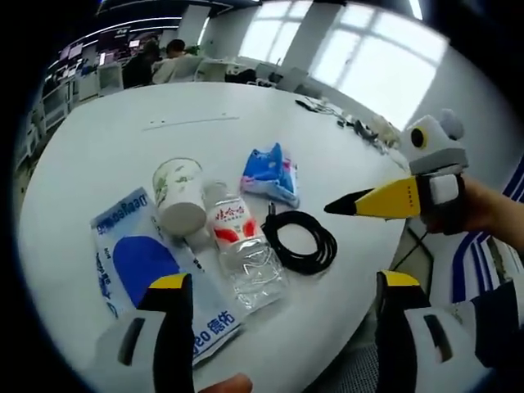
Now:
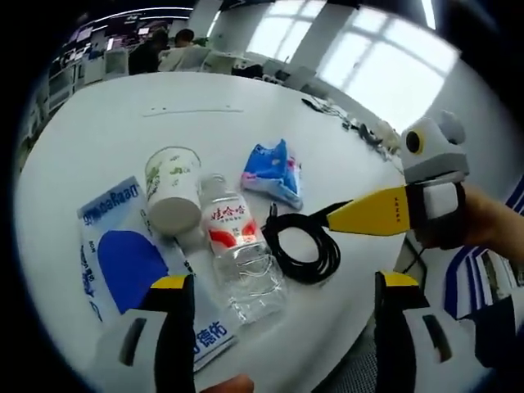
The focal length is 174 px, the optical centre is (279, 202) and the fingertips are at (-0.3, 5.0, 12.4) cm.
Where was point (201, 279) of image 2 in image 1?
[209, 274]
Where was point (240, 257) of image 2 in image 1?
[243, 250]
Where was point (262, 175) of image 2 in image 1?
[260, 178]
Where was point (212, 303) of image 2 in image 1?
[220, 295]
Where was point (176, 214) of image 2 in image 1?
[184, 217]
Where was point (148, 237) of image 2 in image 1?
[160, 240]
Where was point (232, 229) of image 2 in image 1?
[234, 227]
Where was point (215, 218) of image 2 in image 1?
[219, 218]
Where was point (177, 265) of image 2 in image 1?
[187, 263]
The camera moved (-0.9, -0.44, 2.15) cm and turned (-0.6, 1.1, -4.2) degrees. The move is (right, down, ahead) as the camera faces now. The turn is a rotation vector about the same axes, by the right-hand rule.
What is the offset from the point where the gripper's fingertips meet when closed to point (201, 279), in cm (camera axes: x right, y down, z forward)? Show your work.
Match in image 1: (209, 274)
Lens distortion: too large to triangulate
Depth by eye ~ 15.1 cm
Right of the camera ~ -8.0 cm
Down from the camera ~ 7.9 cm
Offset = (right, down, depth) - fingertips = (-8.0, 7.9, 15.1) - (-0.3, 5.0, 12.4) = (-7.7, 2.9, 2.7) cm
Would the fingertips close on that exact spot? no
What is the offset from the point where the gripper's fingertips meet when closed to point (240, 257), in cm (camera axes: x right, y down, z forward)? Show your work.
Match in image 1: (243, 250)
Lens distortion: small
Without the rotation = (243, 250) rotated by (0.6, -1.1, 4.2) degrees = (236, 245)
Disparity in y = 245 - 257 = -12 px
Pixels from centre = 245 - 202 = 43 px
Depth = (focal length * move down - pixels from centre * move ahead) / disparity = (174 * (-0.44) - 43 * 2.15) / (-12) = (-76.56 - 92.45) / (-12) = -169.01 / (-12) = 14.1 cm
Right of the camera ~ -3.3 cm
Down from the camera ~ 4.7 cm
Offset = (right, down, depth) - fingertips = (-3.3, 4.7, 14.1) - (-0.3, 5.0, 12.4) = (-3.0, -0.3, 1.7) cm
Would the fingertips close on that exact spot? no
